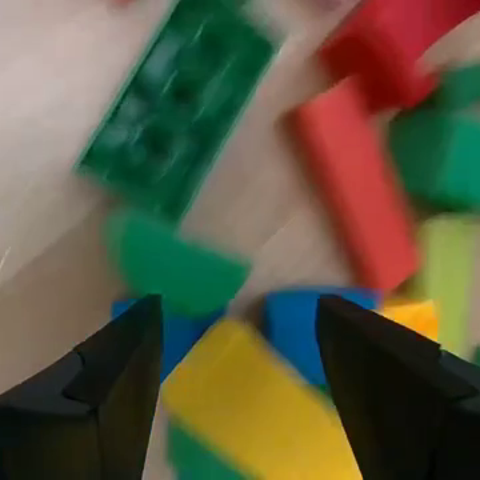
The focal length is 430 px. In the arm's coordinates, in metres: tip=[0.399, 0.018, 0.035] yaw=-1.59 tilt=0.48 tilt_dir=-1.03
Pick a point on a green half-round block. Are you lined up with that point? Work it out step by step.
Green half-round block: at (172, 267)
Spot straight below the gripper: (211, 307)
Offset right in the picture ≈ -0.011 m
Offset up in the picture ≈ 0.013 m
Picture right, in the arm's axes = (cos(yaw), sin(yaw)) = (cos(-1.59), sin(-1.59)) = (-0.019, -1.000)
Picture up, in the arm's axes = (-sin(yaw), cos(yaw)) = (1.000, -0.019)
Move = offset right × picture right + offset up × picture up = -0.011 × (-0.019, -1.000) + 0.013 × (1.000, -0.019) = (0.013, 0.011) m
New position = tip + move = (0.399, 0.018) + (0.013, 0.011) = (0.412, 0.029) m
Distance to move = √(0.013² + 0.011²) = 0.017 m
Lined up (within 0.02 m)? 0.017 < 0.02, so yes
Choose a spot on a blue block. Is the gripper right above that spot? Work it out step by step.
Blue block: at (291, 304)
Spot straight below the gripper: (211, 307)
Offset right in the picture ≈ 0.032 m
Offset up in the picture ≈ -0.003 m
Picture right, in the arm's axes = (cos(yaw), sin(yaw)) = (cos(-1.59), sin(-1.59)) = (-0.019, -1.000)
Picture up, in the arm's axes = (-sin(yaw), cos(yaw)) = (1.000, -0.019)
Move = offset right × picture right + offset up × picture up = 0.032 × (-0.019, -1.000) + (-0.003) × (1.000, -0.019) = (-0.004, -0.032) m
New position = tip + move = (0.399, 0.018) + (-0.004, -0.032) = (0.395, -0.014) m
Distance to move = √((-0.004)² + (-0.032)²) = 0.032 m
Lined up (within 0.02 m)? 0.032 ≥ 0.02, so no
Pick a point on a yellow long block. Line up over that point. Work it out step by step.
Yellow long block: at (412, 314)
Spot straight below the gripper: (211, 307)
Offset right in the picture ≈ 0.084 m
Offset up in the picture ≈ -0.011 m
Picture right, in the arm's axes = (cos(yaw), sin(yaw)) = (cos(-1.59), sin(-1.59)) = (-0.019, -1.000)
Picture up, in the arm's axes = (-sin(yaw), cos(yaw)) = (1.000, -0.019)
Move = offset right × picture right + offset up × picture up = 0.084 × (-0.019, -1.000) + (-0.011) × (1.000, -0.019) = (-0.013, -0.084) m
New position = tip + move = (0.399, 0.018) + (-0.013, -0.084) = (0.386, -0.066) m
Distance to move = √((-0.013)² + (-0.084)²) = 0.085 m
Lined up before the move (within 0.02 m)? 0.085 ≥ 0.02, so no
